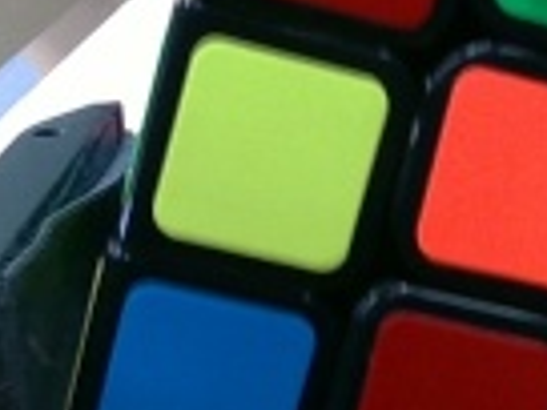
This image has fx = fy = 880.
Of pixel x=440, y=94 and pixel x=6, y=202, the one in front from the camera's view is pixel x=440, y=94.
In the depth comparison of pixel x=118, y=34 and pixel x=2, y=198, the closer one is pixel x=2, y=198.
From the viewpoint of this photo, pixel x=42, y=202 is 85 mm away.
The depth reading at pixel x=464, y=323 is 77 mm.
